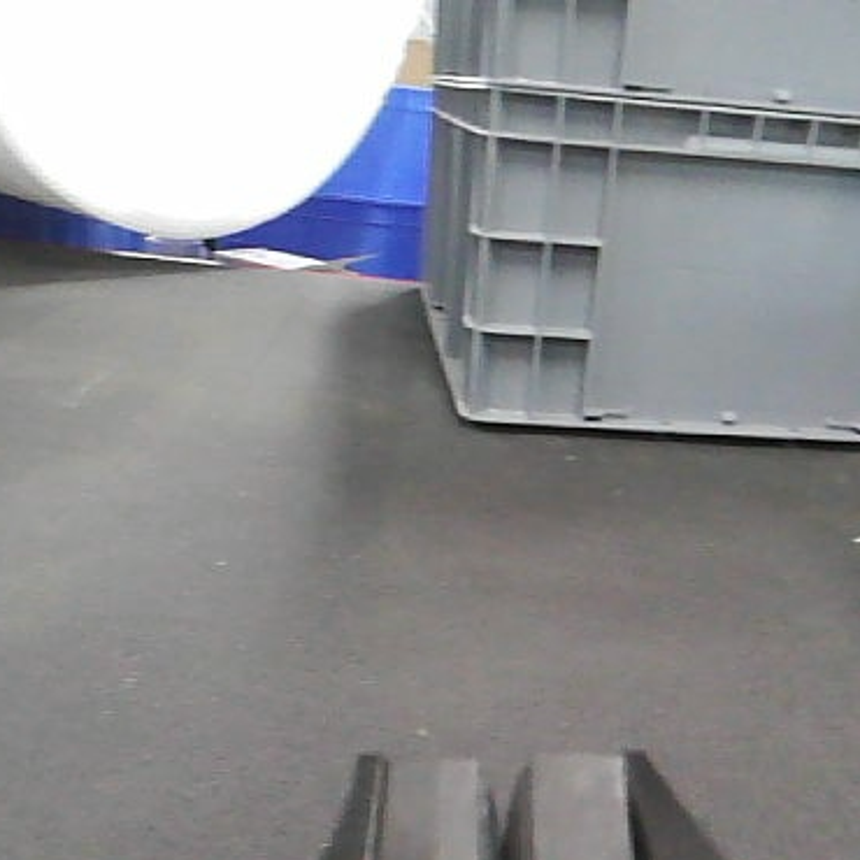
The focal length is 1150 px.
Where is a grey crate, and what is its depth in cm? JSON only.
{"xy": [654, 266], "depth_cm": 79.2}
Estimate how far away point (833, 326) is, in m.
0.817
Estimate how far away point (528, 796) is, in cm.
9.8
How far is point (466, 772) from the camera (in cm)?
9.9
